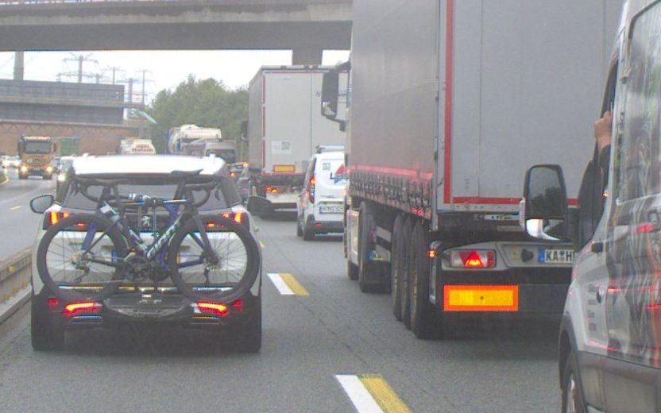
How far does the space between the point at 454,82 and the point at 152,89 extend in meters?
2.37

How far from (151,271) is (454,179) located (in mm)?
2527

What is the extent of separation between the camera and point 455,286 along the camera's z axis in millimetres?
20296

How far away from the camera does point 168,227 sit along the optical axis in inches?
807

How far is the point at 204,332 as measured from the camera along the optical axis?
2099 centimetres

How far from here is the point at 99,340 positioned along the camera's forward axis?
1983cm

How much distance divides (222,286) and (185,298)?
2.16ft

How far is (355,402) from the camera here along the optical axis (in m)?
17.5

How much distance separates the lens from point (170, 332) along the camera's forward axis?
20.3m

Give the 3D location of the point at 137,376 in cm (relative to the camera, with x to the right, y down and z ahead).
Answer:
(-136, 120, 1924)

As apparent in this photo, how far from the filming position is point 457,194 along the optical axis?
68.1ft

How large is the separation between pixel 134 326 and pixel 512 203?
3028mm

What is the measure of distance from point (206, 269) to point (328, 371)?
3.91ft

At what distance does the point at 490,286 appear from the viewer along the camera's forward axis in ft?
68.6

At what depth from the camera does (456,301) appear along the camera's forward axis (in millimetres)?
20735

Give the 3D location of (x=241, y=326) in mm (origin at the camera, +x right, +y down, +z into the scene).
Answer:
(-652, 877, 20015)

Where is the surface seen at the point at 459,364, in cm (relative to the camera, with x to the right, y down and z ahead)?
(97, 118, 2061)
